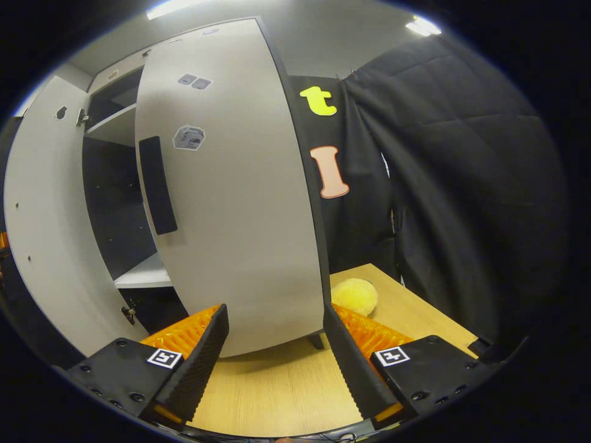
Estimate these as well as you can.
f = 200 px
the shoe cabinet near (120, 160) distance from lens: 412 millimeters
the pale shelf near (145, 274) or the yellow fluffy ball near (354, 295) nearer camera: the pale shelf
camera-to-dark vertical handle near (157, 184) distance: 196 millimeters
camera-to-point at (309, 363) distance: 352 millimeters
